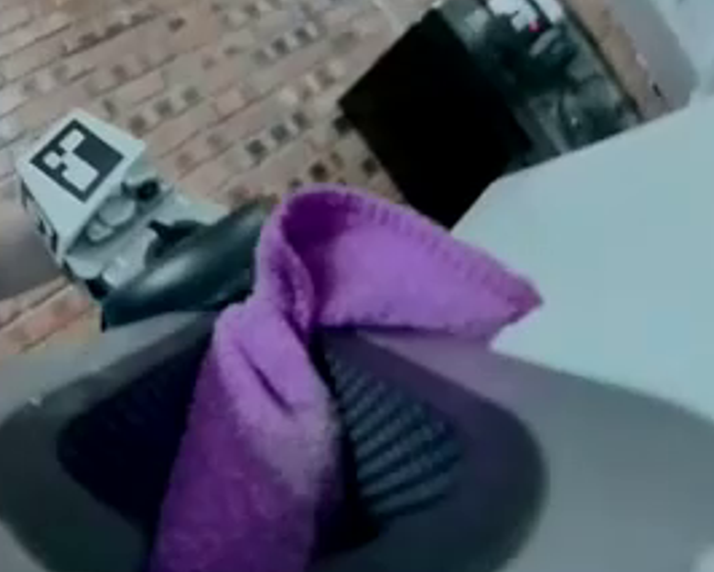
which nearer the point at <460, 393> or the point at <280, 484> = point at <460, 393>
the point at <299, 79> z-depth (meters) = 0.853
direct distance the point at <256, 178>–the point at <441, 36> (meters) = 0.471
3D distance between the point at <280, 484> and the point at <299, 79> (meters) = 0.912
